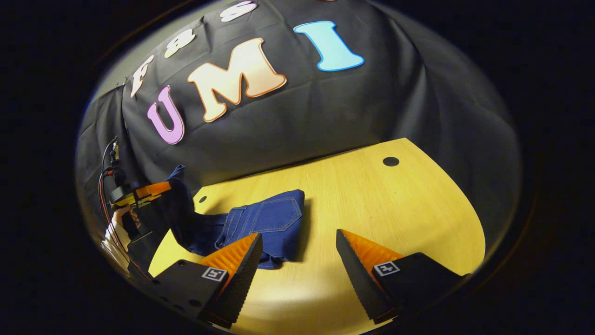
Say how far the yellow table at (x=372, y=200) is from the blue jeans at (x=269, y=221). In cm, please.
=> Approximately 25.6 centimeters
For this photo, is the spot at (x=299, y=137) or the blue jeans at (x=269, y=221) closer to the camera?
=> The blue jeans at (x=269, y=221)
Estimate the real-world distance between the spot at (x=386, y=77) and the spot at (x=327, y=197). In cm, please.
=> Approximately 52.7 centimeters
